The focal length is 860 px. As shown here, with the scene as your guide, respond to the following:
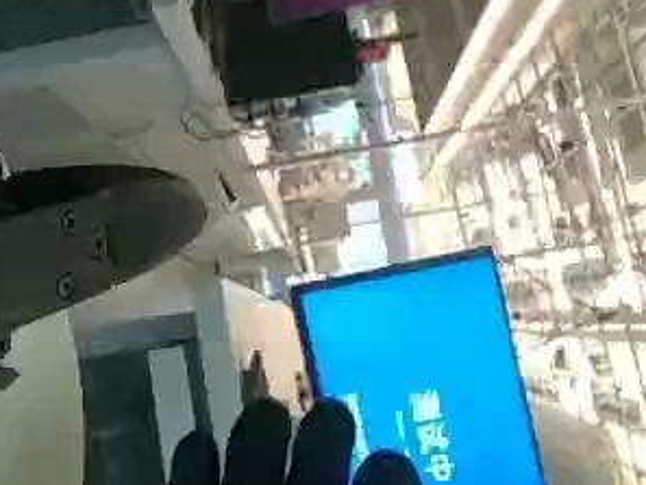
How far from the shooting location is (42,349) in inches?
16.45

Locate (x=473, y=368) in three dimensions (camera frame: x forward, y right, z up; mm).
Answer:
(1439, 232, -196)

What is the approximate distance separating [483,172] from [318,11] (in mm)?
3513

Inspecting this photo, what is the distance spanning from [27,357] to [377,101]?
489.1 cm

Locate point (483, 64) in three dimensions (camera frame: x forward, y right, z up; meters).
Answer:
(5.097, 0.933, 1.051)

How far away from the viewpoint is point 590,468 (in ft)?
16.88

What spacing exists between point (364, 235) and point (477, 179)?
0.77m

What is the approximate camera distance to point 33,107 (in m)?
1.92

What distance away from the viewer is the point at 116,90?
1.88 m

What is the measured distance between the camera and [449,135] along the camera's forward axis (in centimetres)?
521.4

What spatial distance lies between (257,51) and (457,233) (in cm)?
342.3

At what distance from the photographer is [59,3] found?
173.6 centimetres

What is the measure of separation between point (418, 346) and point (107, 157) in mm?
1283

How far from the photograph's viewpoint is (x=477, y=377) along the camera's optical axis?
1.44 meters

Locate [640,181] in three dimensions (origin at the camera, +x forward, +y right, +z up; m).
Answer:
(4.574, 1.585, 0.323)

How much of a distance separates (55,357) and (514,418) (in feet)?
3.70

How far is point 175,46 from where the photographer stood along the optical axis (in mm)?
1649

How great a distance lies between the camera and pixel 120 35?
1688mm
